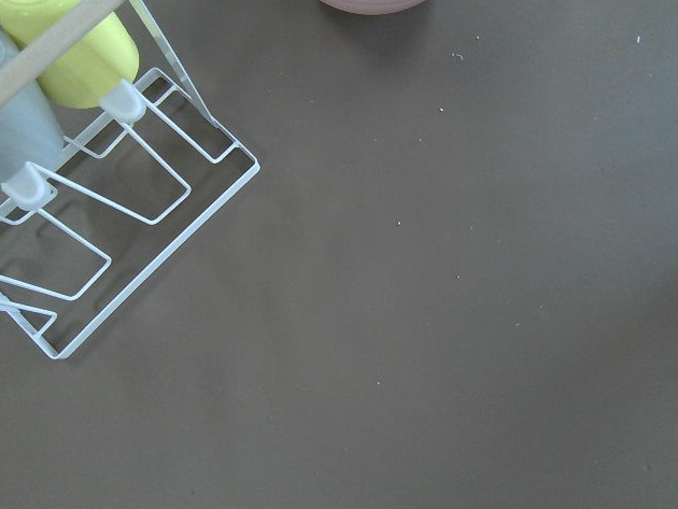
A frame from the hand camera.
**Question:** the surface at (489, 480) vs the surface at (445, 82), which is further away
**Answer:** The surface at (445, 82)

**Question:** the surface at (14, 41) vs the surface at (490, 419), which is further away
**Answer:** The surface at (490, 419)

**Question:** What's the z-distance of the surface at (86, 294) from the camera? No need to be exact. Write numbers in words.
**Answer:** Forty-two centimetres

**Question:** Find the depth of the surface at (478, 314). No need to be exact. Write numbers in words.
**Answer:** Forty-one centimetres

**Question:** Camera distance of the surface at (135, 177)? No need to be exact. Write numbers in words.
**Answer:** Forty-three centimetres

**Question:** Measure the straight-line distance from the surface at (135, 177) to the surface at (14, 41). No need to be exact. Write numbers in words.
**Answer:** Fourteen centimetres

**Question:** how far between the surface at (490, 419) and the surface at (478, 314)
No need to be exact. Write numbers in words.
**Answer:** Eight centimetres

